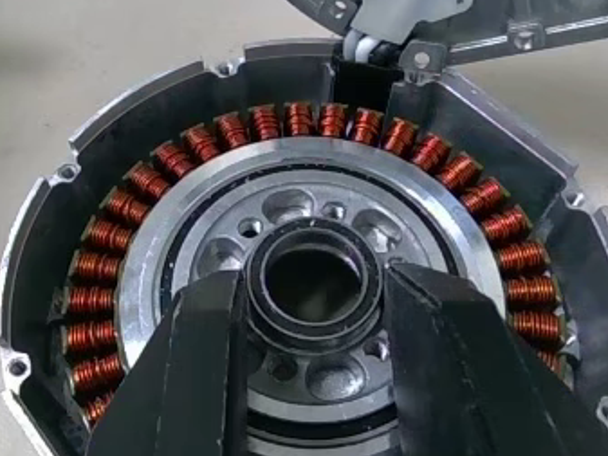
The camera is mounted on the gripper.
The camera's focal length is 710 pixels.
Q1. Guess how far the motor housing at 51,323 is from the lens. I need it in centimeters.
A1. 10.5 centimeters.

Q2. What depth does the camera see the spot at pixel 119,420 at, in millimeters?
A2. 67 millimeters.

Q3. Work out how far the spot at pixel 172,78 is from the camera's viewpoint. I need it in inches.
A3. 4.6 inches.

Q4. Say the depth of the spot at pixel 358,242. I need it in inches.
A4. 4.2 inches.

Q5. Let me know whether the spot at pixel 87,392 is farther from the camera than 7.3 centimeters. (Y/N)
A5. Y.

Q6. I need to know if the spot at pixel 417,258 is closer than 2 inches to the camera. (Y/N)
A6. N.

